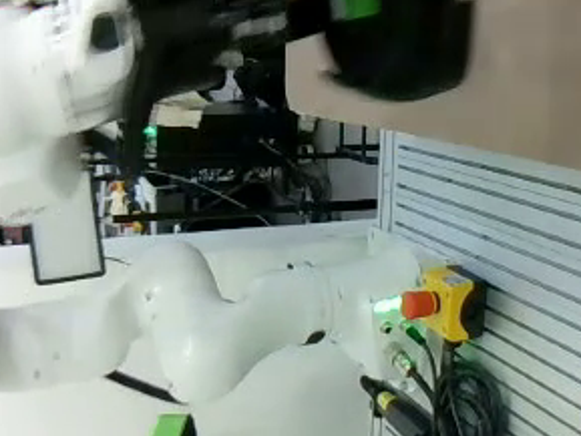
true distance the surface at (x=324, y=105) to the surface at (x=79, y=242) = 0.50 m
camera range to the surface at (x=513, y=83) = 0.62 m
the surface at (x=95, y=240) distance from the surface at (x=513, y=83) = 0.83 m
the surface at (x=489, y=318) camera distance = 0.91 m
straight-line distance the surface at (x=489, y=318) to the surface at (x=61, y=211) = 0.74 m
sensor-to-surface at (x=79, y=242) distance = 1.22 m
